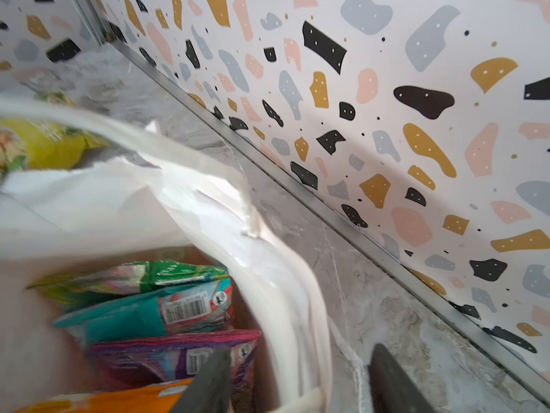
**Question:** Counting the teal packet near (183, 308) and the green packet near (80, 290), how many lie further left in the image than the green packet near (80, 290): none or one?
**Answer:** none

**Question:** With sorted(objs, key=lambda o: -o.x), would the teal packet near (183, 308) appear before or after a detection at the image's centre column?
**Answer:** after

